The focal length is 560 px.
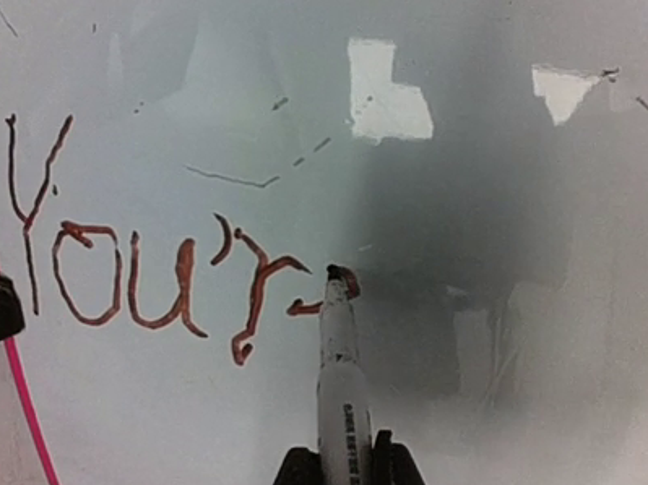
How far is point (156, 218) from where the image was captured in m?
0.15

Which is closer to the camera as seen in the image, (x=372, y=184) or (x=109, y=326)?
(x=372, y=184)

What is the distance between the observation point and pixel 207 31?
131mm

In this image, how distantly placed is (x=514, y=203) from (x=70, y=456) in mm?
205

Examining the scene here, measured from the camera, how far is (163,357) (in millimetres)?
174

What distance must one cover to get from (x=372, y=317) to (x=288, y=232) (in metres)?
0.03

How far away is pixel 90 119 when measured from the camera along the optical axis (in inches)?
5.89

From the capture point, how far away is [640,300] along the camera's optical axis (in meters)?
0.13

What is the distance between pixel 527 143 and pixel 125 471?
191mm

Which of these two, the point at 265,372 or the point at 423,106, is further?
the point at 265,372

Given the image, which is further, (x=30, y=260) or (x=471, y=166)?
(x=30, y=260)

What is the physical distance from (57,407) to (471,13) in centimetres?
20.5

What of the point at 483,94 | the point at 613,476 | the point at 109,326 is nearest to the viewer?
the point at 483,94

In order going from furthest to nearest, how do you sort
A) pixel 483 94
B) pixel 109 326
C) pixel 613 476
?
pixel 109 326 → pixel 613 476 → pixel 483 94

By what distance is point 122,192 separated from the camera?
155mm

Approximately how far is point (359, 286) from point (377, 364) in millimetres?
24

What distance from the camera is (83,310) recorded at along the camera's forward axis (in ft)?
0.58

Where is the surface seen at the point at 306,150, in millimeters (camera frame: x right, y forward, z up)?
(-4, 135, 23)

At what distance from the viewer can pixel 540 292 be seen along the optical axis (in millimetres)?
133

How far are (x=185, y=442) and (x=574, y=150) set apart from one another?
156 mm

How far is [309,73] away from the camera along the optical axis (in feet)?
0.42

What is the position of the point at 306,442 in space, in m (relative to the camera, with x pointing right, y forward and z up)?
(-0.006, 0.171, -0.064)

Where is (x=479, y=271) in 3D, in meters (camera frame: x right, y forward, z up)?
(0.038, 0.135, -0.008)
